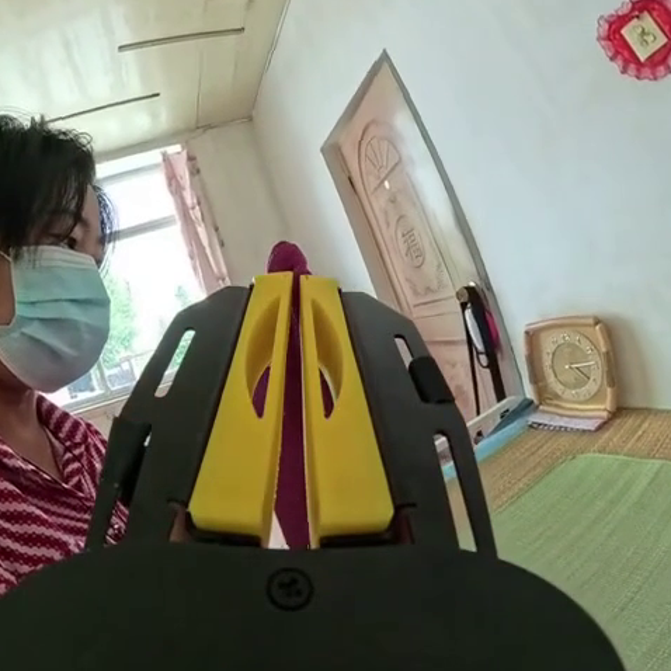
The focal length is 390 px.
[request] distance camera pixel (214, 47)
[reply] 2.10 m
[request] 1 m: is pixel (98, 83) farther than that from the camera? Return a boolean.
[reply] True
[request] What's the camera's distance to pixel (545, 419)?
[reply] 1.41 m
